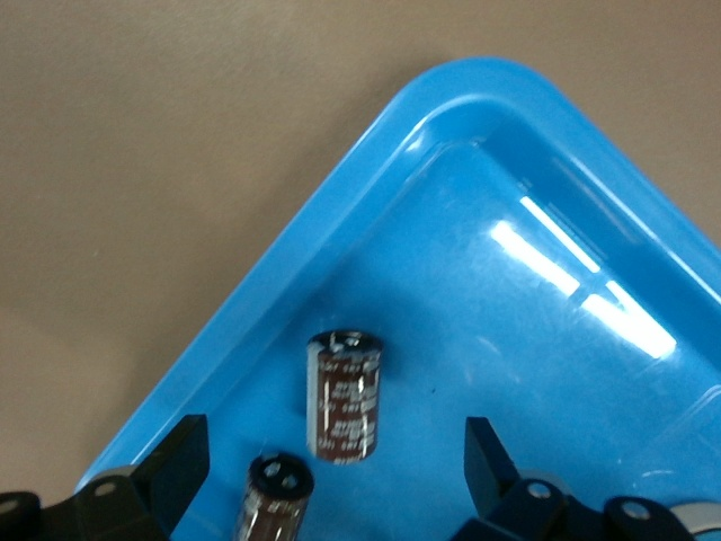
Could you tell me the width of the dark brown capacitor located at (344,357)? 27 millimetres.
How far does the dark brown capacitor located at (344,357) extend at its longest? 51 millimetres.
